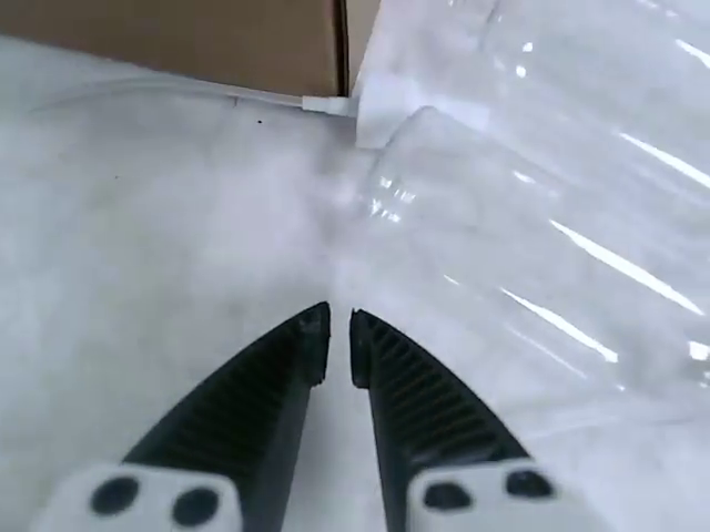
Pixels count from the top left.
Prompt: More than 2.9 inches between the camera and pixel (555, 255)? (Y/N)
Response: Y

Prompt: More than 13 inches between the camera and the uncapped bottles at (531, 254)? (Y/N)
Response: N

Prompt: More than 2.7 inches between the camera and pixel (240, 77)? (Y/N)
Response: Y

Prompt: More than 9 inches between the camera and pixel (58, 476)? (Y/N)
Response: N

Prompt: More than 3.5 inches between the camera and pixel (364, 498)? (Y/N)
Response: Y

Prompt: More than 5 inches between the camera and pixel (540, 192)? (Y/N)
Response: Y

